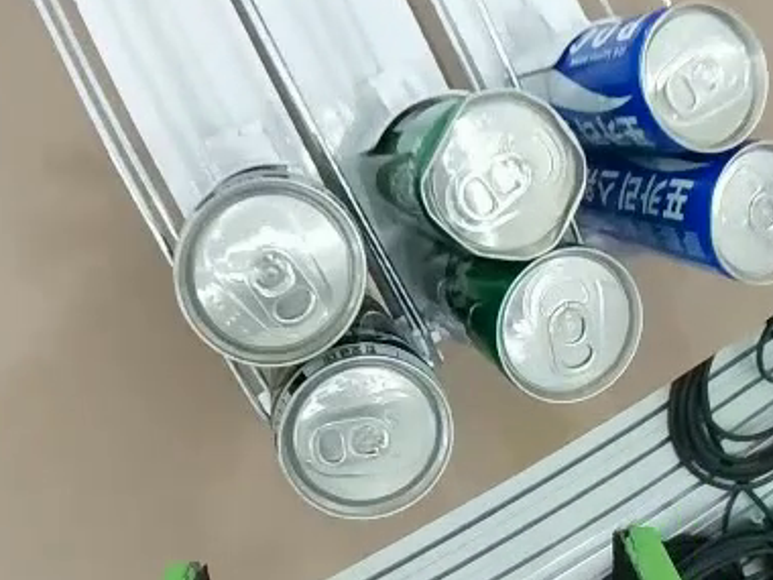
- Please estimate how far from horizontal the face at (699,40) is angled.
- 8°
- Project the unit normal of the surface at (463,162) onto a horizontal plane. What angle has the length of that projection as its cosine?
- 79°
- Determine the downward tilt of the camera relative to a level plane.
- 75°
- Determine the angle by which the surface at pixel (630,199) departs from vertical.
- 0°
